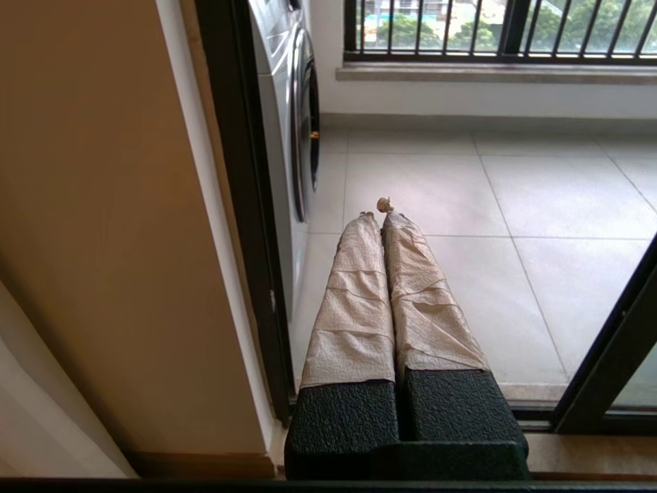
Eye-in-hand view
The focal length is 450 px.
* **estimated depth of the spot at pixel x=247, y=253:** 67.8cm
* **closer to viewer the spot at pixel x=647, y=405 vs the spot at pixel x=182, y=74:** The spot at pixel x=182, y=74
* **d(the spot at pixel x=589, y=40, the spot at pixel x=242, y=92):** 233.7cm
* **camera distance the spot at pixel x=589, y=40 minus the spot at pixel x=242, y=92:** 166.3cm
* **the spot at pixel x=260, y=333 distance to camera:** 80.0cm
